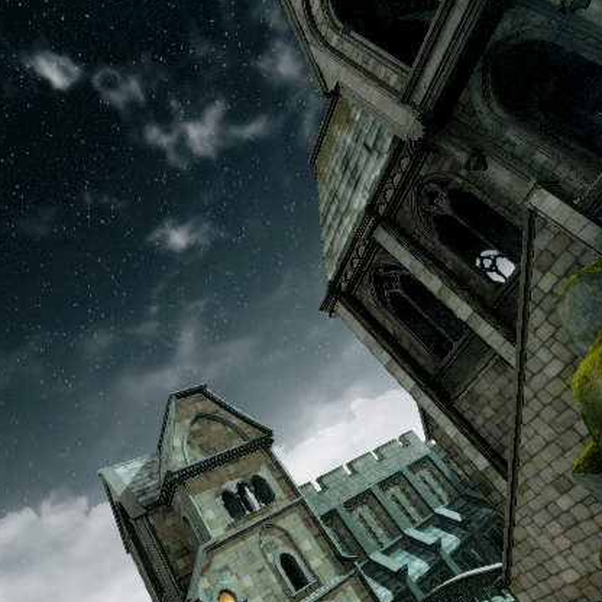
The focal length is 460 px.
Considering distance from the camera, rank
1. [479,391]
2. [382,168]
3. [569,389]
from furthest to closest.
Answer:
1. [382,168]
2. [479,391]
3. [569,389]

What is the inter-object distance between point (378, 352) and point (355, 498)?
51.1 feet

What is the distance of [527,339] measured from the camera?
10710 mm

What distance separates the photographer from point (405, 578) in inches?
922

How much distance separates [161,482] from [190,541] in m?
3.80

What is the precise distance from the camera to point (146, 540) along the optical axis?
22.0 metres

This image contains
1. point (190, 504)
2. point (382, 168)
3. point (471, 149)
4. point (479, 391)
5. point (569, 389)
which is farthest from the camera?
point (190, 504)

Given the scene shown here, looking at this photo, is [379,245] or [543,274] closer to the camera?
[543,274]

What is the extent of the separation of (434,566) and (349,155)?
22.2m

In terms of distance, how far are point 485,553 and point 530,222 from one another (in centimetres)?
2447

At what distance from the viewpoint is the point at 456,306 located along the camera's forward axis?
14.3m

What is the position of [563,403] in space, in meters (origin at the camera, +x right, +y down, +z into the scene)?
(5.88, 2.32, 10.22)

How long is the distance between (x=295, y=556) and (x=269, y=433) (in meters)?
7.01

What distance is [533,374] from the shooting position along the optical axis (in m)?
10.7

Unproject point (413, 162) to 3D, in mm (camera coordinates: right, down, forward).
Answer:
(3503, -4209, 15330)

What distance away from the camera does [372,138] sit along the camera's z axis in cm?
1732

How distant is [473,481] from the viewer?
1489 centimetres

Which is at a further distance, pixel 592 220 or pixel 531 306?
pixel 531 306

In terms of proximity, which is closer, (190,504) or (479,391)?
(479,391)

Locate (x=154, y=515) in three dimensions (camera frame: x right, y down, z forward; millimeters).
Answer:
(-7809, 11420, 23104)

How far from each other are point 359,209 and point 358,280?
100 inches

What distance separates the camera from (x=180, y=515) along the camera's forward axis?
23.0m

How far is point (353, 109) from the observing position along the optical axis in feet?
62.9
